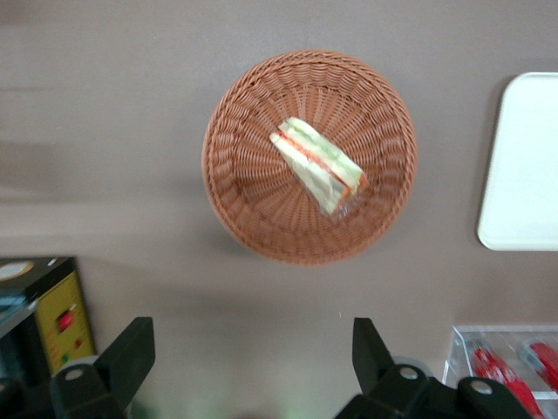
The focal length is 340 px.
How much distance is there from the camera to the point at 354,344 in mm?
143

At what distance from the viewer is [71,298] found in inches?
21.33

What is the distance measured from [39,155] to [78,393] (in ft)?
1.777

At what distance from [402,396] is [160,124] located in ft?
1.628

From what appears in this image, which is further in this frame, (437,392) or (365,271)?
(365,271)

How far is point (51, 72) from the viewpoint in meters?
0.482

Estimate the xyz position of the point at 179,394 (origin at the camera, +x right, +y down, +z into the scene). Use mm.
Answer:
(-196, 345, 644)

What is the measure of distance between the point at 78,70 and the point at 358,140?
0.415m

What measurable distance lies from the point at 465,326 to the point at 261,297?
36.5cm

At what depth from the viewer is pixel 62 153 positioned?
514 mm

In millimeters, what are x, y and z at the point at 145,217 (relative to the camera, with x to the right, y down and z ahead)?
(-219, 6, 543)

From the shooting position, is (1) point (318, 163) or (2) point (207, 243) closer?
(1) point (318, 163)

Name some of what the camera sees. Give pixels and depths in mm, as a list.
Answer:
- tray (523,167): 515 mm
- sandwich (317,167): 426 mm

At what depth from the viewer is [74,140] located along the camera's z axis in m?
0.509

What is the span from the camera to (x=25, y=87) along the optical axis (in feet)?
1.600

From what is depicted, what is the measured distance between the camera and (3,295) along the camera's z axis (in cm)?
44.6

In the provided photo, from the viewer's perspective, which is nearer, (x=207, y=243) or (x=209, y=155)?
(x=209, y=155)

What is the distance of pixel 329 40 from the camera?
0.469 metres
